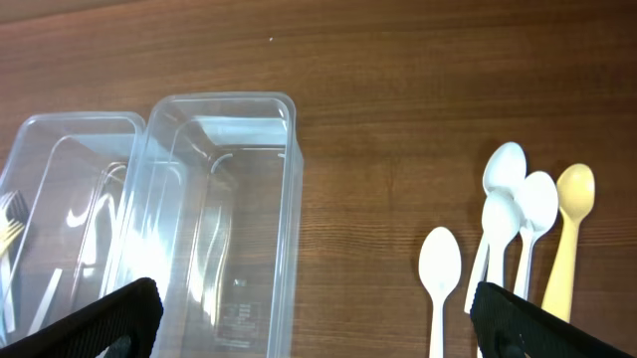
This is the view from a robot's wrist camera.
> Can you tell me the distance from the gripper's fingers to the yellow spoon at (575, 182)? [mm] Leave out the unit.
319
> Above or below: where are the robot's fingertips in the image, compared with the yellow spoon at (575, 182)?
below
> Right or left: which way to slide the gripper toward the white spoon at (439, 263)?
right
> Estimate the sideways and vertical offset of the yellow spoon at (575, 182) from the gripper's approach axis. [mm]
right: 242 / down: 57
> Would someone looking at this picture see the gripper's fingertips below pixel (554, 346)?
no
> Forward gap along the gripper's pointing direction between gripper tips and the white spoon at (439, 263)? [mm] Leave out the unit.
165
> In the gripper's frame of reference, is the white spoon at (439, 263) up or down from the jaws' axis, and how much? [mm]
down: 122
